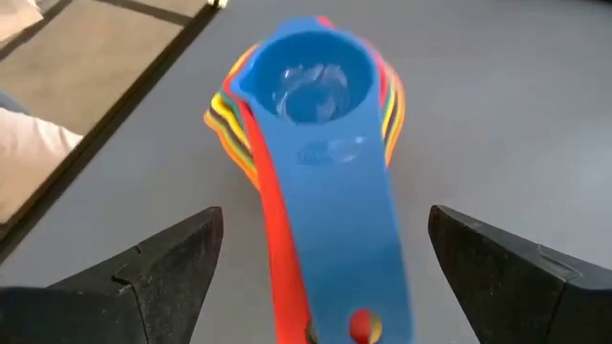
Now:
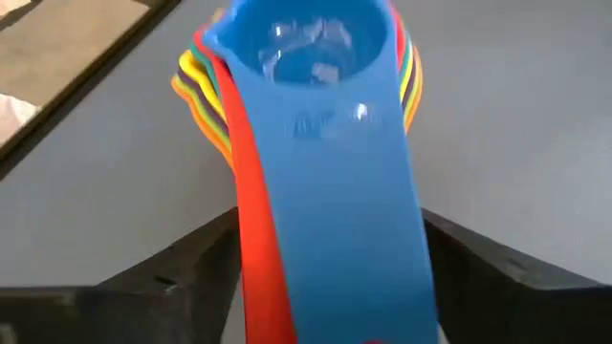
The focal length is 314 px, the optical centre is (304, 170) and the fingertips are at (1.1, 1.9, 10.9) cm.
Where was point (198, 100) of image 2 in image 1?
[226, 132]
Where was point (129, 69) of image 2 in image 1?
[158, 97]
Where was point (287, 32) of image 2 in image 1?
[294, 73]
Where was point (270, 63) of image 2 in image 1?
[282, 100]
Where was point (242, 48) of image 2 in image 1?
[259, 91]
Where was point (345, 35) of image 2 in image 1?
[341, 76]
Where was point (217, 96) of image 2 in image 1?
[242, 130]
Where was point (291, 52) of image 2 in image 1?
[298, 89]
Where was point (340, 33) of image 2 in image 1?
[337, 75]
